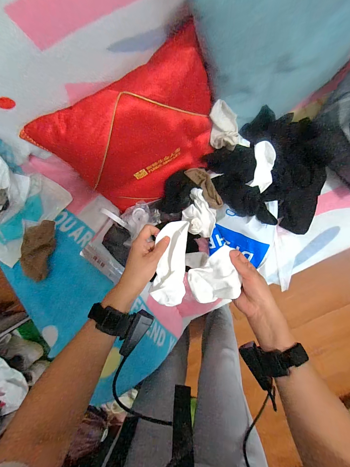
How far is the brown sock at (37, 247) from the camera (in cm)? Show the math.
Opposite edges: (48, 219), (35, 281)
Physical span ≈ 13.4 cm
Span in the image = sqrt((48 - 35)^2 + (281 - 219)^2) = 63 px
Focal length ≈ 200 px
Depth = focal length * physical span / span in the image = 200 * 13.4 / 63 = 42.5 cm
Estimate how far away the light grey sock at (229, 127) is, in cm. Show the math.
Opposite edges: (219, 99), (219, 149)
Physical span ≈ 11.2 cm
Span in the image = 149 - 99 = 50 px
Depth = focal length * physical span / span in the image = 200 * 11.2 / 50 = 44.8 cm
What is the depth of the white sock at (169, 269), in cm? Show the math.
Opposite edges: (172, 222), (167, 306)
Physical span ≈ 15.3 cm
Span in the image = sqrt((172 - 167)^2 + (306 - 222)^2) = 84 px
Depth = focal length * physical span / span in the image = 200 * 15.3 / 84 = 36.4 cm
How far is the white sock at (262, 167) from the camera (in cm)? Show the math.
Opposite edges: (270, 142), (260, 192)
Physical span ≈ 12.2 cm
Span in the image = sqrt((270 - 260)^2 + (192 - 142)^2) = 51 px
Depth = focal length * physical span / span in the image = 200 * 12.2 / 51 = 47.8 cm
